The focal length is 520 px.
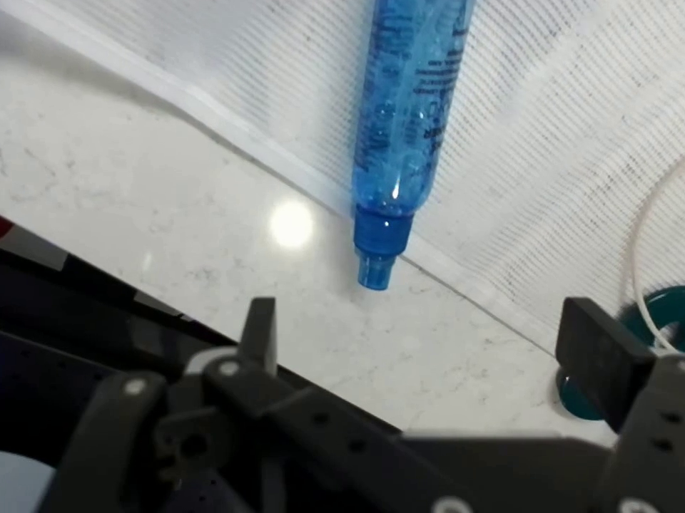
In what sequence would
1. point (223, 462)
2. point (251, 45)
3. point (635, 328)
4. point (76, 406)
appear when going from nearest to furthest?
point (223, 462)
point (251, 45)
point (635, 328)
point (76, 406)

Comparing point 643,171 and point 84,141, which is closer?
point 84,141

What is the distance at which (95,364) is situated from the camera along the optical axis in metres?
0.359

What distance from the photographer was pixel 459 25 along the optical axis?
0.166 m

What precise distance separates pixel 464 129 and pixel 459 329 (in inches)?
4.14

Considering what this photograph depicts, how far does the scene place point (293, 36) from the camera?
18.6cm

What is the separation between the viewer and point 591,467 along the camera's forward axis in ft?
0.294

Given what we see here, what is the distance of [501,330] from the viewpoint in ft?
0.896

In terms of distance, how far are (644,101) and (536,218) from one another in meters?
0.061

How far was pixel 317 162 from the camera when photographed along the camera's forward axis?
8.34 inches

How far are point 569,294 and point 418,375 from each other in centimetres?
8.6

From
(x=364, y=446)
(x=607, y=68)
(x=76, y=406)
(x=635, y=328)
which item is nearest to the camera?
(x=364, y=446)

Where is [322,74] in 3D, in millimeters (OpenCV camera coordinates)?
(-8, -68, 195)

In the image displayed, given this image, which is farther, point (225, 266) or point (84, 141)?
point (225, 266)

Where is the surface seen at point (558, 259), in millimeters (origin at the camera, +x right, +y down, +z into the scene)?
(102, 2, 254)

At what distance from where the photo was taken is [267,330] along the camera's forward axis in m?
0.133

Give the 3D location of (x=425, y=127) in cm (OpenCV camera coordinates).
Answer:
(2.8, -4.3, 17.8)

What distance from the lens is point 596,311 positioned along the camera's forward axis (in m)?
0.146

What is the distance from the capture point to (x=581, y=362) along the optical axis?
0.150 meters

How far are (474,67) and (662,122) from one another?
8.6cm

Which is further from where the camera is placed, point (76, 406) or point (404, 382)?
point (76, 406)

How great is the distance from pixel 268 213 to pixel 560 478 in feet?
0.523

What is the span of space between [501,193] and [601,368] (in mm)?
108
